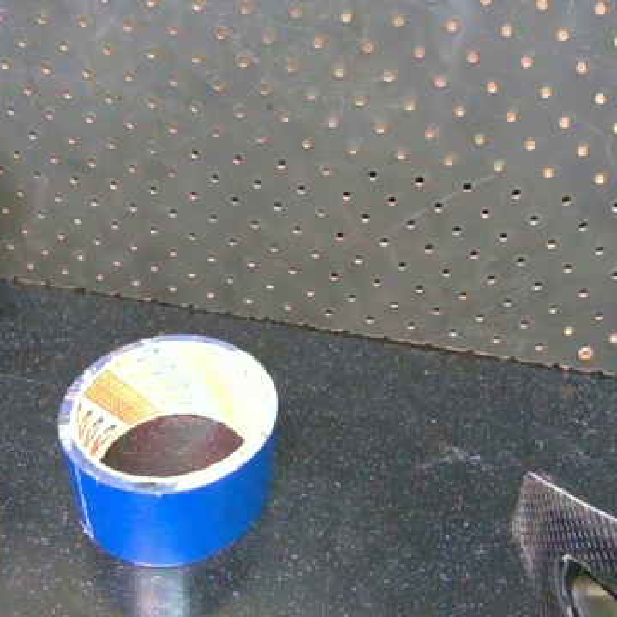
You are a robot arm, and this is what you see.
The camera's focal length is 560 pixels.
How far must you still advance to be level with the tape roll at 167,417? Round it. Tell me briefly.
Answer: That'd be 6 inches.
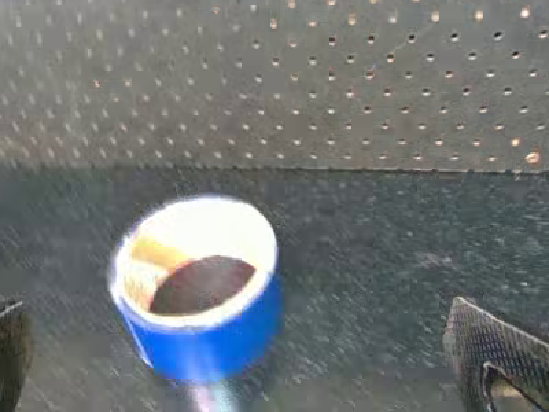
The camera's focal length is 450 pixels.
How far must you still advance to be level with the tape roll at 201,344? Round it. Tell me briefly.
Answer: That'd be 3 inches.
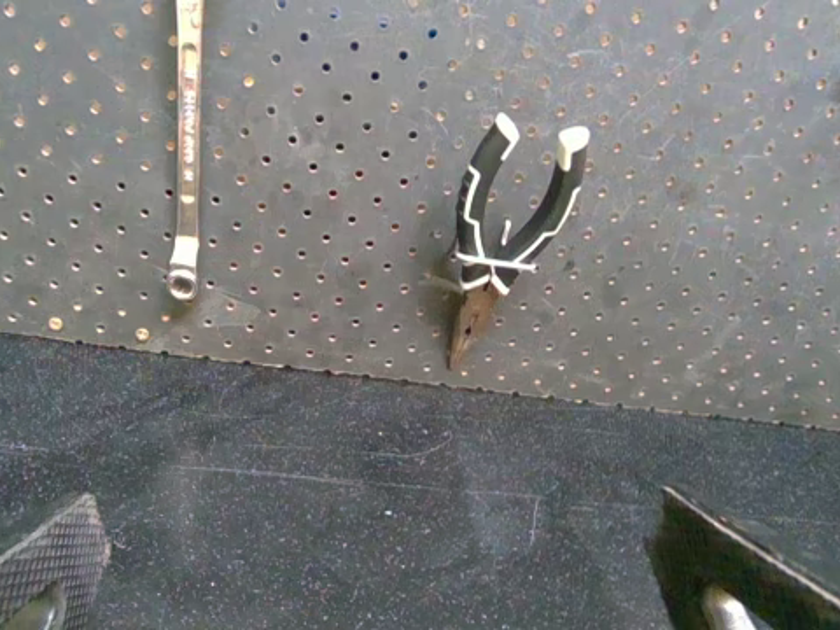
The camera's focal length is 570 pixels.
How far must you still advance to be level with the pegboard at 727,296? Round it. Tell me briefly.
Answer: That'd be 11 inches.
